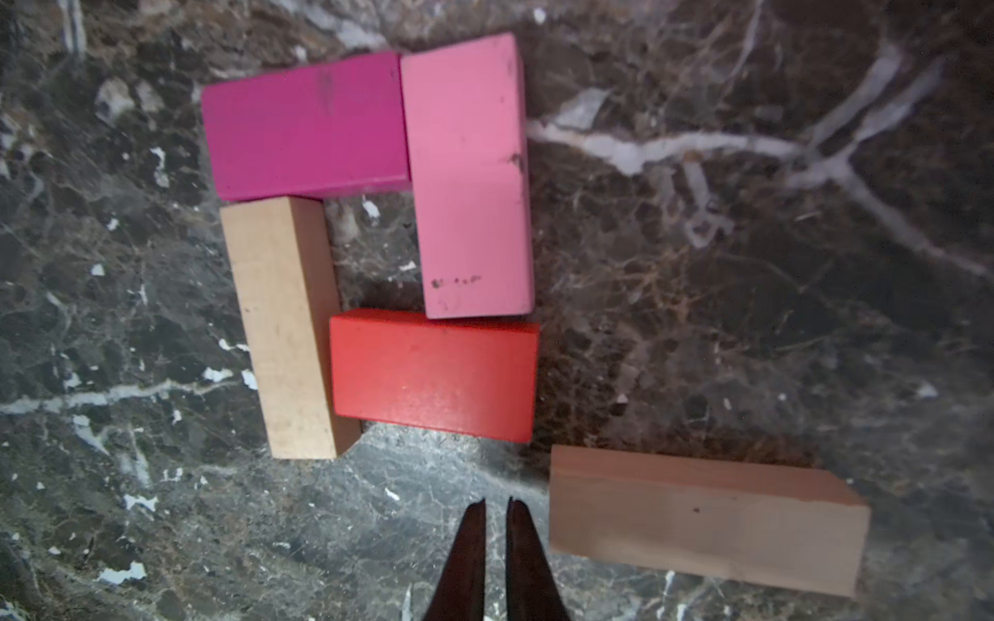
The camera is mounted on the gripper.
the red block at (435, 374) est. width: 1.2 in
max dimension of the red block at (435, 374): 2.4 in
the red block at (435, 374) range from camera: 3.8 in
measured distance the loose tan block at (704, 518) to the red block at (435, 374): 3.1 in
